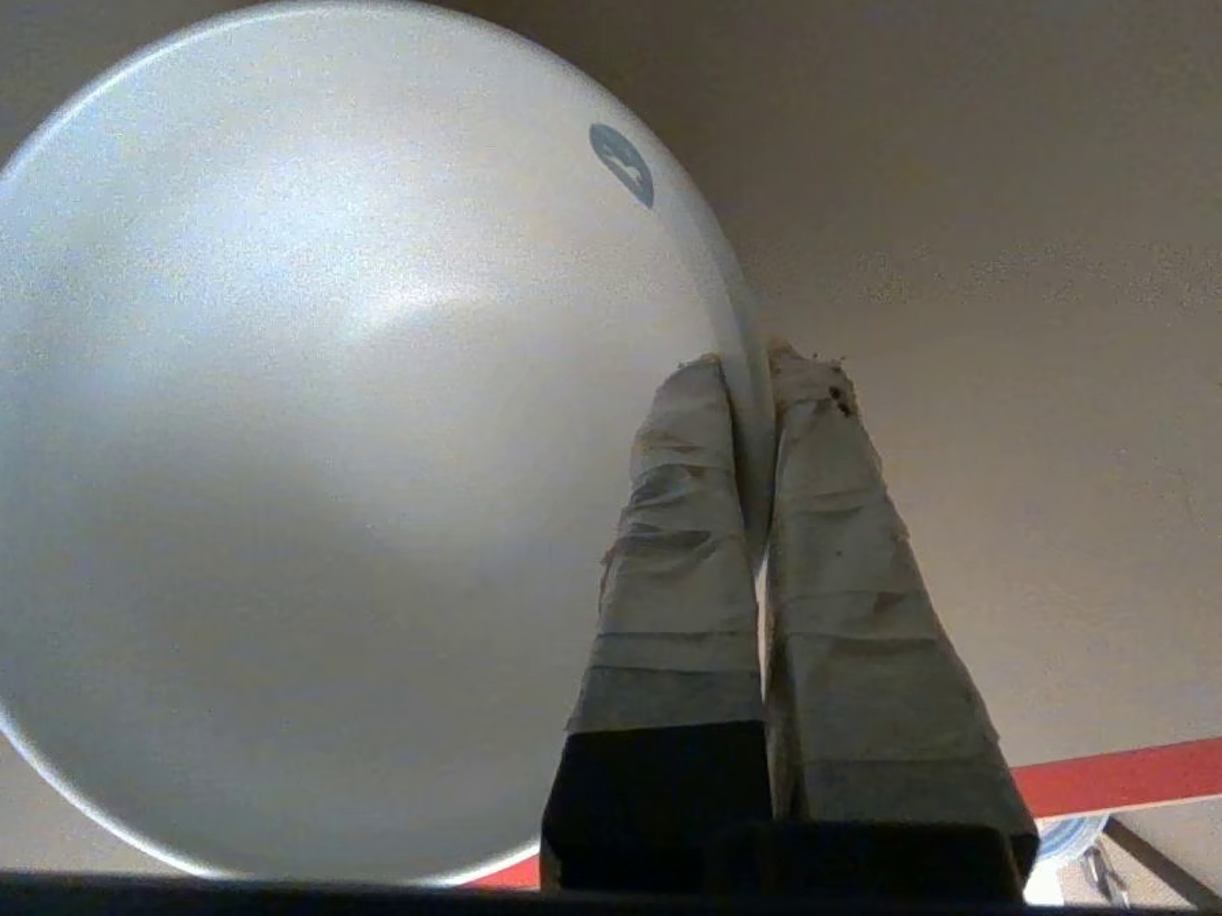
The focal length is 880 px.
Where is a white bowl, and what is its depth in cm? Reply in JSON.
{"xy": [328, 292], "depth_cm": 15.5}
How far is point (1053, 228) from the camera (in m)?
0.173
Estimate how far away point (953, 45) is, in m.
0.182
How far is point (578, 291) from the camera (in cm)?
15.2
